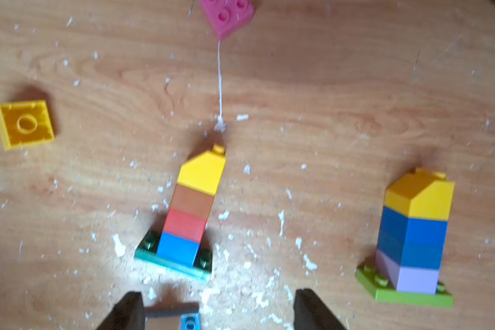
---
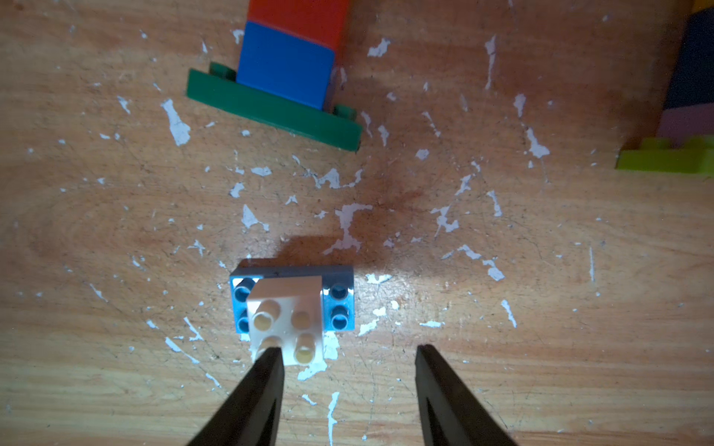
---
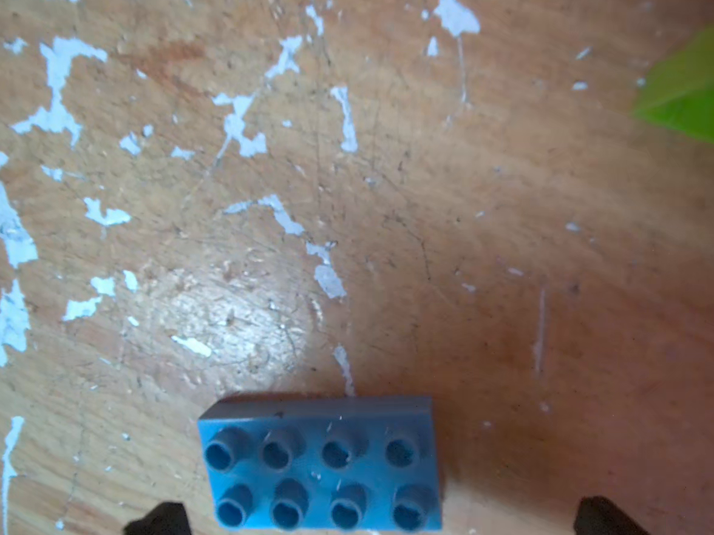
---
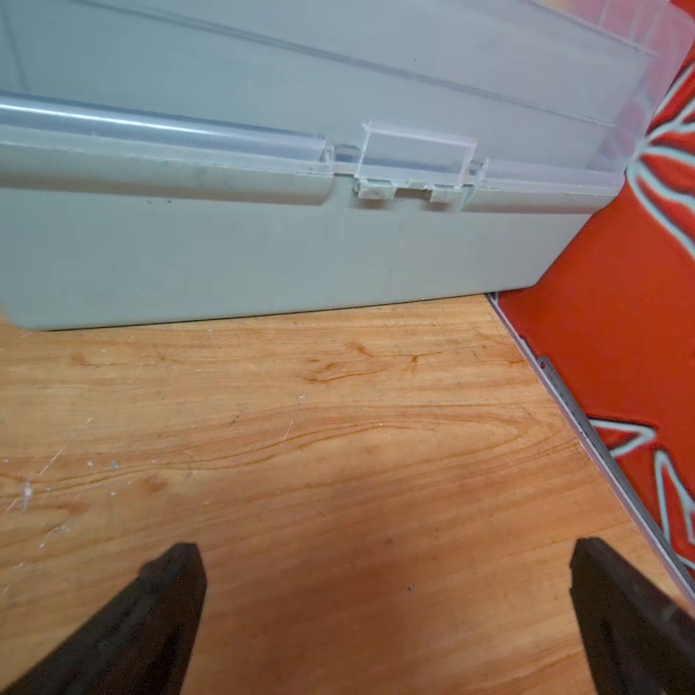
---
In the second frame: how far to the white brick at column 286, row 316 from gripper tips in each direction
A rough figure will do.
left: 3 centimetres, then up: 0 centimetres, then forward: 2 centimetres

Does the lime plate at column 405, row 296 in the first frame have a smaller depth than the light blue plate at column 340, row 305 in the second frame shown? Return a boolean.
false

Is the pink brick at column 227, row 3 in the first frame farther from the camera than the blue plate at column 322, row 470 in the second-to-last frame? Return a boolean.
true

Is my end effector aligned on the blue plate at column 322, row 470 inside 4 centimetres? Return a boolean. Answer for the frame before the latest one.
true

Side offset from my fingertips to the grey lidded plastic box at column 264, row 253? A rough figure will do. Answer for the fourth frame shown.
left: 7 centimetres

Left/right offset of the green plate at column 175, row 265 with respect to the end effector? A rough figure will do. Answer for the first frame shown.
left: 4 centimetres

